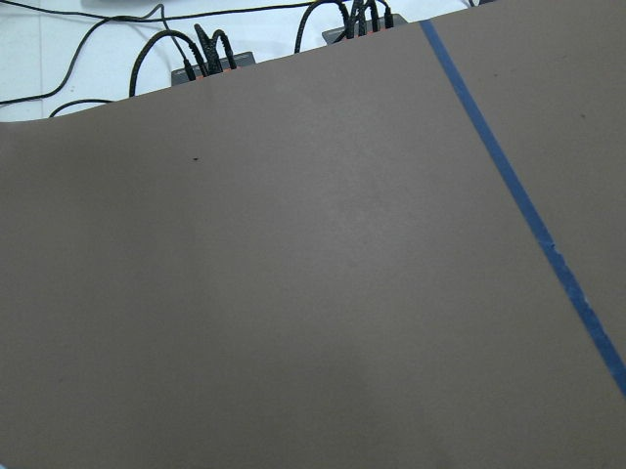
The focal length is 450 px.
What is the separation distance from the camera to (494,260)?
298 millimetres

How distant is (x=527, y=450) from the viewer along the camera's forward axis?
250 mm

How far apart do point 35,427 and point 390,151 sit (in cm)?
29.5

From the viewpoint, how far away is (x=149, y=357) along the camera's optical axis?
28.6 cm

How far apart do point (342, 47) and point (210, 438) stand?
0.316 m

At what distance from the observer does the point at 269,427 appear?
264 mm

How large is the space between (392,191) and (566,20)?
229 mm

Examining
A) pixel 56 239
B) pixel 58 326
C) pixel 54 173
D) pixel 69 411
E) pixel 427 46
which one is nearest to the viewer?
pixel 69 411

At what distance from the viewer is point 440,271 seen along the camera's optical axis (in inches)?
11.70

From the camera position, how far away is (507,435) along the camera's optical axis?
25.4 centimetres

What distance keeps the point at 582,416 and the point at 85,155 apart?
15.10 inches

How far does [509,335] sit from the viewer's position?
27.7 centimetres

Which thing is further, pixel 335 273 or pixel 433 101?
pixel 433 101

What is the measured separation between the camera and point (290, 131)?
1.158ft

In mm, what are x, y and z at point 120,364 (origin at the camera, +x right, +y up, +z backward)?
(-122, -83, -285)

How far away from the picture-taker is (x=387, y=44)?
1.263 ft

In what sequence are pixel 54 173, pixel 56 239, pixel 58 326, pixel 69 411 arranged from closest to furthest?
pixel 69 411 < pixel 58 326 < pixel 56 239 < pixel 54 173

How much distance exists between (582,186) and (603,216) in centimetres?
2.5

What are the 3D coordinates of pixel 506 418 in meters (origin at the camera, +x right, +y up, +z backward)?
(0.109, -0.106, -0.257)

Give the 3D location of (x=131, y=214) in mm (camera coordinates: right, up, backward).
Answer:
(-133, 14, -330)

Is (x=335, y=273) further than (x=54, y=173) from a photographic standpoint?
No

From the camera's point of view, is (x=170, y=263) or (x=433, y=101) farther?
(x=433, y=101)

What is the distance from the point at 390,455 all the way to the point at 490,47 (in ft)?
1.059
